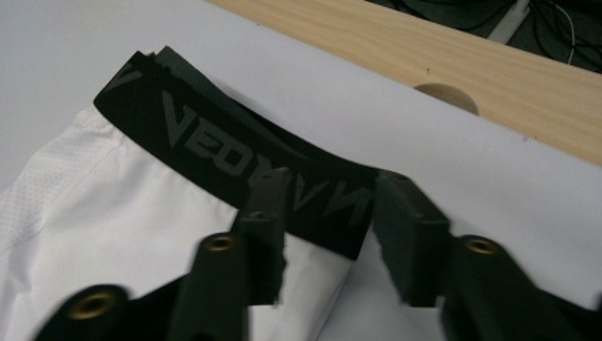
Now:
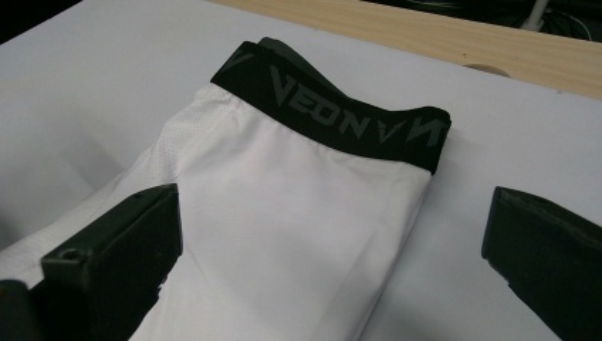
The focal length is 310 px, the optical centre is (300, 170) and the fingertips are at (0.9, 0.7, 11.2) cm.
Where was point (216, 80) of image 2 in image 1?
[98, 102]
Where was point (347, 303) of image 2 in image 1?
out of view
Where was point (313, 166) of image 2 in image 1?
[210, 231]
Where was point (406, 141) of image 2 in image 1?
[324, 215]
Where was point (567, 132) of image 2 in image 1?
[526, 198]
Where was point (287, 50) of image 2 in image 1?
[188, 69]
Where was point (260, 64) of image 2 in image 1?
[150, 89]
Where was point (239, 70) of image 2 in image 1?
[123, 94]
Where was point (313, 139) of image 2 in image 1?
[212, 195]
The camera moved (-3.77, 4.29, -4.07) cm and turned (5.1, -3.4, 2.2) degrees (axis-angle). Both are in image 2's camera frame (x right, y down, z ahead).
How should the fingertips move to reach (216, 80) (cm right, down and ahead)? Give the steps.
Match in image 1: (98, 102)
Lens distortion: small
Without the rotation = (98, 102) rotated by (-5.1, 3.4, -2.2) degrees = (124, 139)
Parallax in x = 124 - 216 = -92 px
Pixels from centre = 124 - 300 = -176 px
Depth = (focal length * move right - pixels from centre * move ahead) / parallax = (310 * (-3.77) - (-176) * (-4.07)) / (-92) = (-1168.7 - 716.32) / (-92) = -1885.02 / (-92) = 20.5 cm
Right of the camera = (x - centre x) * depth / focal length = (216 - 300) * 20.5 / 310 = -5.6 cm
Down from the camera = (y - centre y) * depth / focal length = (80 - 170) * 20.5 / 310 = -6.0 cm
From the fingertips = (right, down, depth) - fingertips = (-5.6, -6.0, 20.5) - (0.9, 0.7, 11.2) = (-6.5, -6.7, 9.3) cm
Between the fingers? no
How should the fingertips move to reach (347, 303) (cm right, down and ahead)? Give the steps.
Match in image 1: out of view, so can't triangulate
Depth ~ 14.2 cm
Right of the camera = (x - centre x) * depth / focal length = (347 - 300) * 14.2 / 310 = 2.2 cm
Down from the camera = (y - centre y) * depth / focal length = (303 - 170) * 14.2 / 310 = 6.1 cm
From the fingertips = (right, down, depth) - fingertips = (2.2, 6.1, 14.2) - (0.9, 0.7, 11.2) = (1.3, 5.4, 3.0) cm
Between the fingers? no
